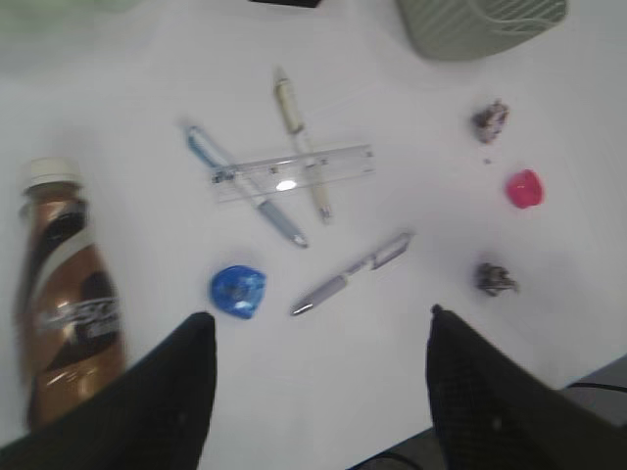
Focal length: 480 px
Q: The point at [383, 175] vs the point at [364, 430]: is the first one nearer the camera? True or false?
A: False.
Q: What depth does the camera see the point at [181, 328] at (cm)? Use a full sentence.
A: The range from the camera to the point at [181, 328] is 10.7 cm.
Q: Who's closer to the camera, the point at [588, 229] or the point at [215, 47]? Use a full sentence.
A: In the comparison between the point at [588, 229] and the point at [215, 47], the closer to the camera is the point at [215, 47].
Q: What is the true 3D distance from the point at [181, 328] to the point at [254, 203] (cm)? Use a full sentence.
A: From the point at [181, 328] to the point at [254, 203] it is 29.6 cm.
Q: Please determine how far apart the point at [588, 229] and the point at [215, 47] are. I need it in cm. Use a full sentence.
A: Measured point to point, the point at [588, 229] and the point at [215, 47] are 48.0 cm apart.
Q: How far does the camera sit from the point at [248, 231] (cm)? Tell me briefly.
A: The point at [248, 231] sits 39.7 cm from the camera.
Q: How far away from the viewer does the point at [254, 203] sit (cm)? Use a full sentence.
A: Relative to the camera, the point at [254, 203] sits at a depth of 40.0 cm.
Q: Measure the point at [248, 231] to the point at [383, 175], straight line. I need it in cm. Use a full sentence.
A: The distance of the point at [248, 231] from the point at [383, 175] is about 15.2 cm.
